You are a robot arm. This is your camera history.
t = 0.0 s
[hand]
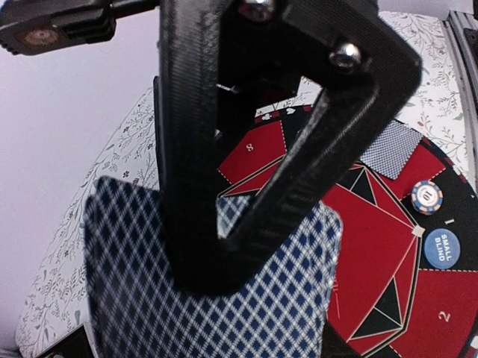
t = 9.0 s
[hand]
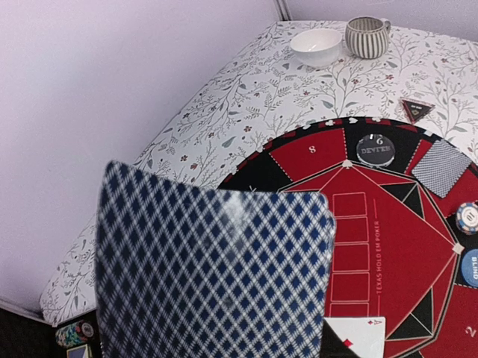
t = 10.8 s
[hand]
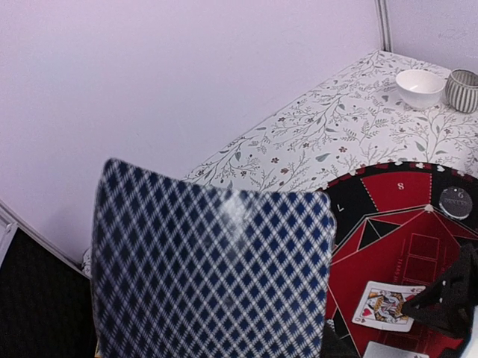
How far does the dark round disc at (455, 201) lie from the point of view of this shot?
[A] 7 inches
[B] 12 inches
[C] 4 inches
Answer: B
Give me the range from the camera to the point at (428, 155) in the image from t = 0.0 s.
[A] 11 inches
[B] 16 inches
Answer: A
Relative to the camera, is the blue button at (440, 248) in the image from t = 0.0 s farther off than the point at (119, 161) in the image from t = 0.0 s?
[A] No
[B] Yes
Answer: A
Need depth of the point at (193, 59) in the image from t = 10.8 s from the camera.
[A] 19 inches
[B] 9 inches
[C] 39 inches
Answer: A
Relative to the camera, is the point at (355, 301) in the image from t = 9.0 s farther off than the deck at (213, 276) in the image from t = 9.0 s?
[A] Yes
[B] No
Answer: A
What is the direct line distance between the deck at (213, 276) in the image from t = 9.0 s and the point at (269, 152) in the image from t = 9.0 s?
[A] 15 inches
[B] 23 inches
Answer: A
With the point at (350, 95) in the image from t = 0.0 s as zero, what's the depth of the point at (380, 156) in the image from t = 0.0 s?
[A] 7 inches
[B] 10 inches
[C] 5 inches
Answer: B
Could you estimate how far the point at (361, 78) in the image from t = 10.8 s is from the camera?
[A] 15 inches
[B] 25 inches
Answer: B
